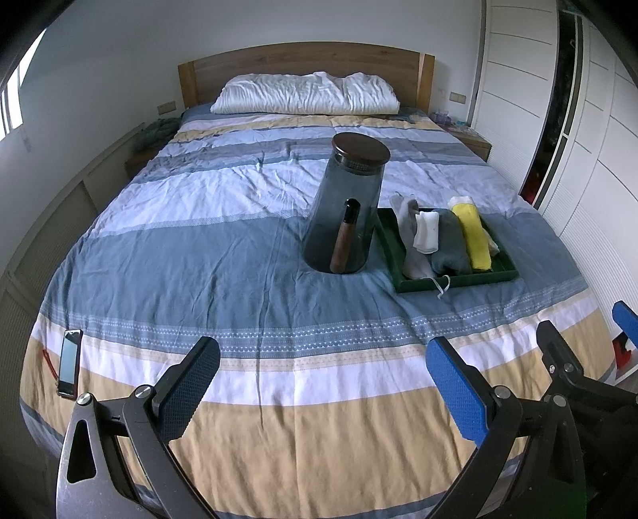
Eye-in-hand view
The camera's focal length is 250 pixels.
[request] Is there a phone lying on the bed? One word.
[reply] Yes
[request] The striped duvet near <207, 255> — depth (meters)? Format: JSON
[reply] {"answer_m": 0.48}
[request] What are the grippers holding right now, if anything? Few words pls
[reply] Nothing, both are empty
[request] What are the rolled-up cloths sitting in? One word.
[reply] Tray
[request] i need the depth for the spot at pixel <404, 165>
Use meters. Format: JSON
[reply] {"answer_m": 0.79}
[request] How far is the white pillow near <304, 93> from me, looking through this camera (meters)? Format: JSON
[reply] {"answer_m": 1.22}
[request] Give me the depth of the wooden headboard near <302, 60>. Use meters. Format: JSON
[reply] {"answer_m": 1.36}
